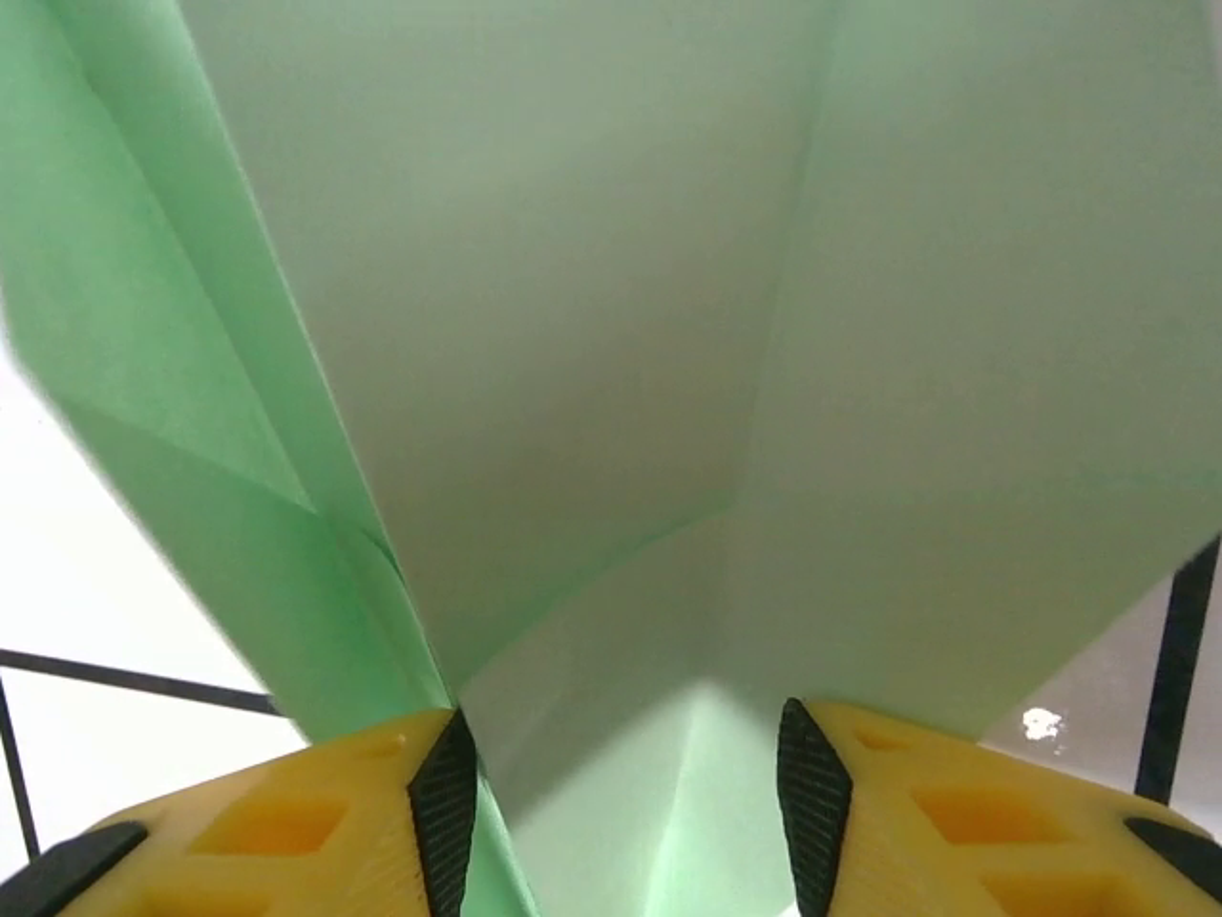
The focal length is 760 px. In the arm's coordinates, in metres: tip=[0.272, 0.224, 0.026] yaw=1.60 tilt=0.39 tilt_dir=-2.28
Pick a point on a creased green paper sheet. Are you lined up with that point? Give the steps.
Creased green paper sheet: pixel (575, 383)
Spot straight below the gripper: (655, 690)
Offset right in the picture ≈ -0.009 m
Offset up in the picture ≈ 0.043 m
Picture right, in the arm's axes = (cos(yaw), sin(yaw)) = (cos(1.60), sin(1.60)) = (-0.029, 1.000)
Picture up, in the arm's axes = (-sin(yaw), cos(yaw)) = (-1.000, -0.029)
Move = offset right * picture right + offset up * picture up = -0.009 * (-0.029, 1.000) + 0.043 * (-1.000, -0.029) = (-0.043, -0.010) m
Target = tip + move = (0.272, 0.224) + (-0.043, -0.010) = (0.229, 0.214) m
Distance to move = sqrt((-0.043)^2 + (-0.010)^2) = 0.044 m
Lined up (within 0.02 m)? 0.044 >= 0.02, so no
